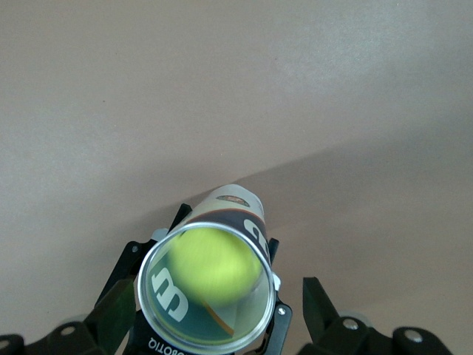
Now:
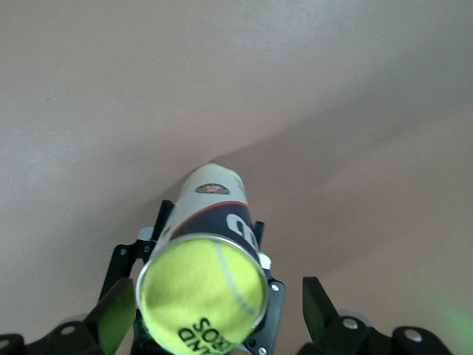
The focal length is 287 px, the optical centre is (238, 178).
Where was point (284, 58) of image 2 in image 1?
[332, 92]
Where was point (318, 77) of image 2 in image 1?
[363, 115]
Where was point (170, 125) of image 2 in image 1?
[211, 141]
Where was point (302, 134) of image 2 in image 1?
[340, 169]
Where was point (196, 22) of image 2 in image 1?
[252, 48]
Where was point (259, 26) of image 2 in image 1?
[312, 59]
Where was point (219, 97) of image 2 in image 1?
[262, 121]
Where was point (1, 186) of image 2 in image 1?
[45, 175]
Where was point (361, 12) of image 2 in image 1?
[416, 57]
